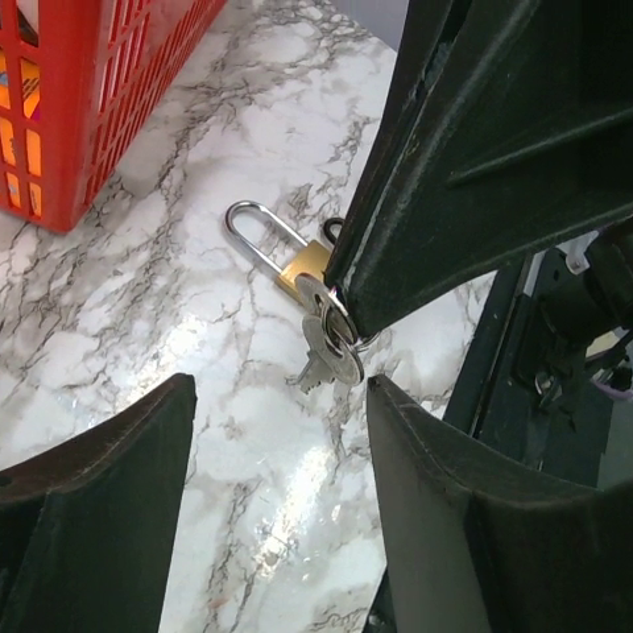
how far forward must the claw go to be level with the brass padlock seen at (311, 260)
Answer in mm. A rough figure will do. Format: JSON
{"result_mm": 235}
How far does the brass padlock seen at (311, 260) sit to either side of the jaws (mm)? A rough figure will do. Format: JSON Count left as positive.
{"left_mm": -15}
